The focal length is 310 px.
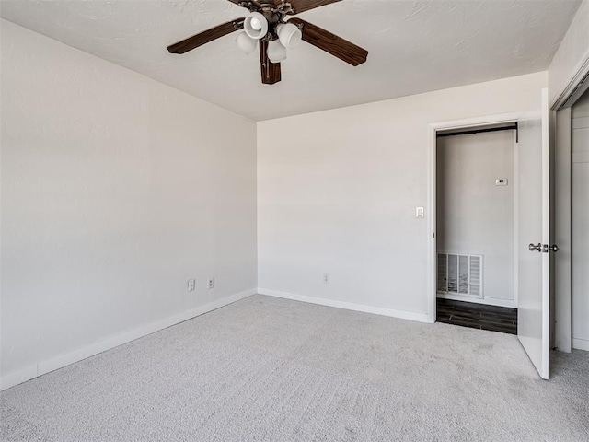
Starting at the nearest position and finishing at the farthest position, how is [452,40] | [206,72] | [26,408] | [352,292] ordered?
[26,408], [452,40], [206,72], [352,292]

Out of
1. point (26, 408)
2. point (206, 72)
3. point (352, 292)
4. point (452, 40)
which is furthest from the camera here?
point (352, 292)

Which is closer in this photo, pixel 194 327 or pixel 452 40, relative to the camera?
pixel 452 40

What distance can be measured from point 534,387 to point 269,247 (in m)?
2.96

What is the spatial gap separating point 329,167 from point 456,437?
2.79 metres

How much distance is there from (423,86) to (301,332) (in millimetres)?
2588

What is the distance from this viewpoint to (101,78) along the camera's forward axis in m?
2.48

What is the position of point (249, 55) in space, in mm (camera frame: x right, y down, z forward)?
(-339, -1253, 2387)

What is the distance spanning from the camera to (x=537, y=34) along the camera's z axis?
2.10m

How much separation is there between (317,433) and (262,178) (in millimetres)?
3143

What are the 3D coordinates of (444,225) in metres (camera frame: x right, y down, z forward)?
(1.96, 0.05, 4.12)

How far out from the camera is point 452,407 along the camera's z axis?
1.80 metres

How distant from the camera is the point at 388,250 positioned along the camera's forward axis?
11.1ft

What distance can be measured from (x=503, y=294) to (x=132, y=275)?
4070 mm

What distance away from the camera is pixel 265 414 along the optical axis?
5.72ft

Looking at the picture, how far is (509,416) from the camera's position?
172 cm

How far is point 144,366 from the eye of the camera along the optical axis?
2266mm

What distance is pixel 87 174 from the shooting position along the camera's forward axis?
2.41 m

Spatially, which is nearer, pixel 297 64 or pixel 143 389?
pixel 143 389

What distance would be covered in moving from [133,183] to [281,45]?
1.80 m

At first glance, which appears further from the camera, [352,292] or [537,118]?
[352,292]

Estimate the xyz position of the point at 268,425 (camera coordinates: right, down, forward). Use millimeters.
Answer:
(-138, 1078, 1656)

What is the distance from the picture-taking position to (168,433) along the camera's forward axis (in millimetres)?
1595
